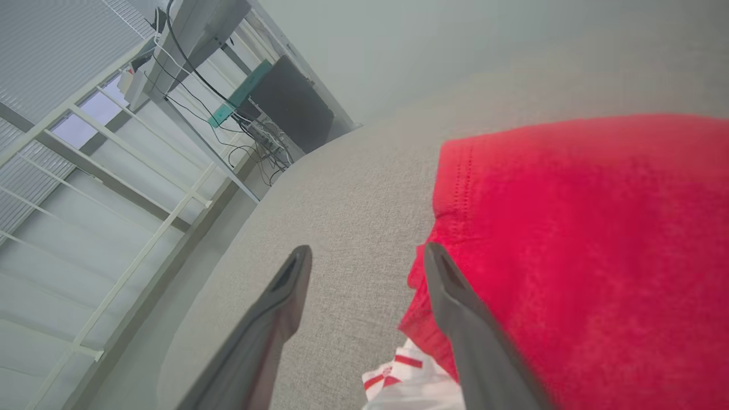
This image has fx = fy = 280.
How far off is the spot at pixel (586, 44) from whoever took this picture, in m? Reply in plain English.
It's 0.23 m away.
What's the range from the camera to the spot at pixel (80, 376), in m? Reply in plain English.
1.48 m.
Is the spot at pixel (426, 152) nearer to the point the photo was taken from than the spot at pixel (231, 152)? Return a boolean.
True
Measure how far the spot at pixel (231, 152) and the spot at pixel (371, 356) are from each other. In m, please. Reply in plain English.
Roughly 2.19 m.
From the spot at pixel (98, 285), how far is the spot at pixel (154, 155), in m? Reply in plain English.
About 0.87 m apart.
